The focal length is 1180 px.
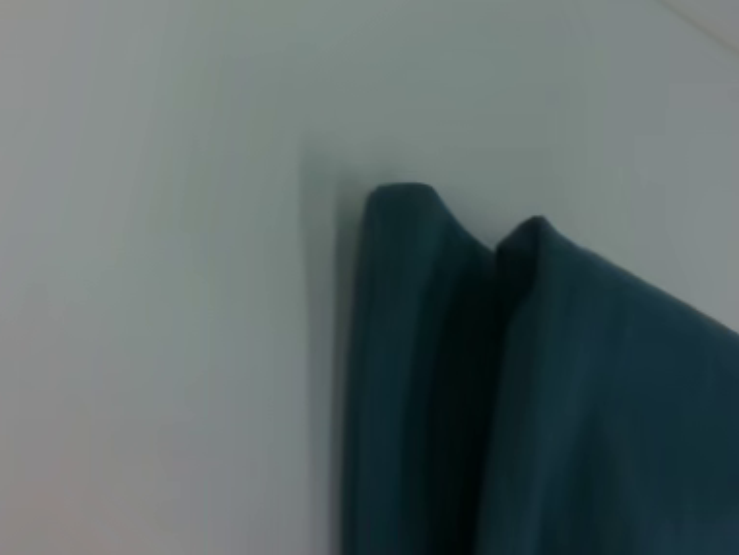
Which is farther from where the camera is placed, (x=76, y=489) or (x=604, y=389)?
(x=604, y=389)

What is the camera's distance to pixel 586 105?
314mm

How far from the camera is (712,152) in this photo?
34.5cm

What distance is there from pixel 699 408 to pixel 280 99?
122 mm

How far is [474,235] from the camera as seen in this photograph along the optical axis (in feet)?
0.88

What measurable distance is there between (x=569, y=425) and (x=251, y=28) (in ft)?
0.35

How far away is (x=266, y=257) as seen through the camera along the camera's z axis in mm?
228

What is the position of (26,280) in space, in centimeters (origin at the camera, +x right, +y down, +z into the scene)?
(-5.7, 0.1, 19.4)

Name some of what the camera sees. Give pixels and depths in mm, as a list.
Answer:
- shirt [646,474]: 265 mm

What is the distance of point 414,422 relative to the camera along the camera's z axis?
232 mm

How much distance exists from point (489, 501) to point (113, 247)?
0.291 ft

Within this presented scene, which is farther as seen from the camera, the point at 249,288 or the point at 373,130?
the point at 373,130

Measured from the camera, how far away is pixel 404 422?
0.23 m

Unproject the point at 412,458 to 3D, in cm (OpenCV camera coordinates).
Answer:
(0.8, 3.4, 22.8)

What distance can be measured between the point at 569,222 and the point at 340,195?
0.07 m

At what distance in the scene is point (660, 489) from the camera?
26.6 centimetres

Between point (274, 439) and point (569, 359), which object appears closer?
point (274, 439)

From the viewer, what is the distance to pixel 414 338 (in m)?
0.24
